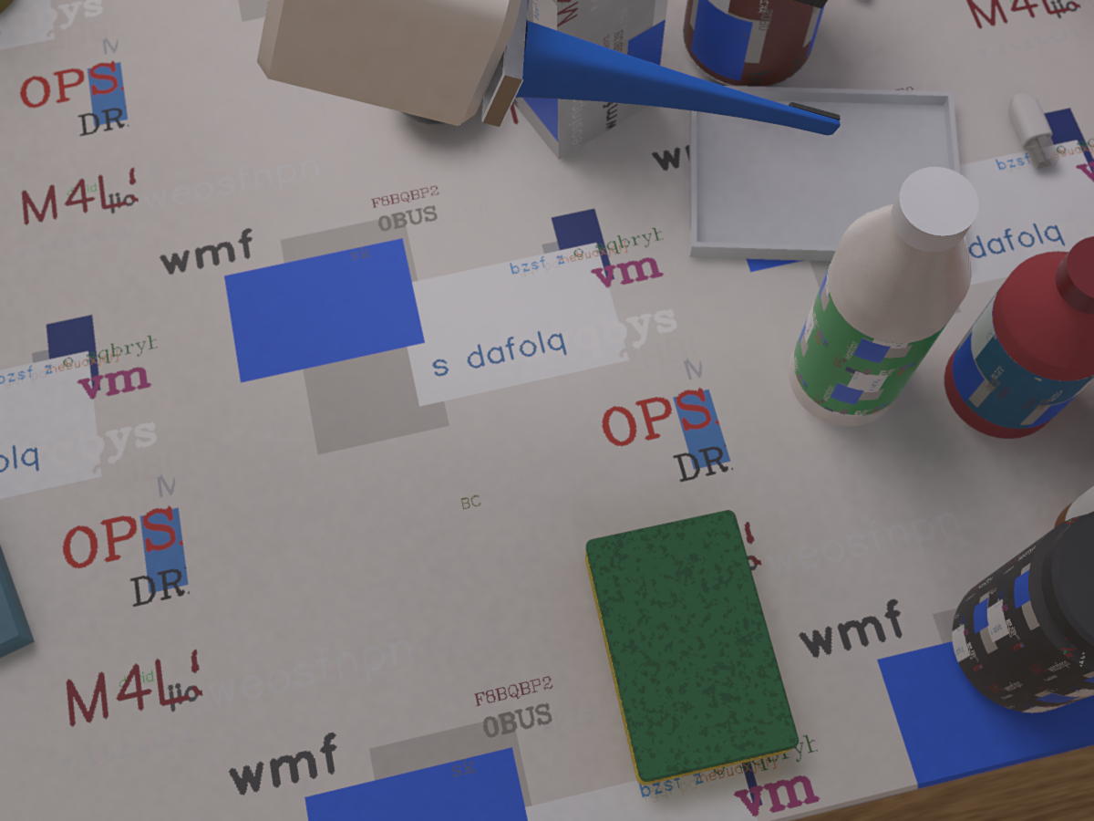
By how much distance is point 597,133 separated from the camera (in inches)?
26.78

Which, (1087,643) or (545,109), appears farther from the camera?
(545,109)

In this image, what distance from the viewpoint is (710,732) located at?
54.3 centimetres

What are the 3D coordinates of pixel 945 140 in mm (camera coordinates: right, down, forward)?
(218, -148, 676)

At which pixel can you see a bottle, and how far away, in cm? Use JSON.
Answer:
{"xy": [885, 299], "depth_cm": 50.3}

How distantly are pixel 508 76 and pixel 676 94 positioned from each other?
2.24 inches

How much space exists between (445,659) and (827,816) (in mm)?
978

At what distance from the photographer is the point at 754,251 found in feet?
2.125

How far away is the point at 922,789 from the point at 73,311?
3.754ft

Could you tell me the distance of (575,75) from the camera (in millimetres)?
350

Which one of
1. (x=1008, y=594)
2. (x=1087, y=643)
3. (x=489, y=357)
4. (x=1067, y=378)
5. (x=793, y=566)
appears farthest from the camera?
(x=489, y=357)

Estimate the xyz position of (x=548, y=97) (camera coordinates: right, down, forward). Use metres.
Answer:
(0.000, -0.091, 0.358)

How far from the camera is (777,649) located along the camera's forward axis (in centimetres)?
58.2

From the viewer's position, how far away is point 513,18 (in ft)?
1.073

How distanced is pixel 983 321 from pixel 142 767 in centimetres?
43.8

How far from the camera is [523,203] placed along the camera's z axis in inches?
26.36

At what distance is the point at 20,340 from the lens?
0.645 m

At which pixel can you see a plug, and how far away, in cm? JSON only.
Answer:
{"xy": [1033, 130], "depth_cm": 66.6}
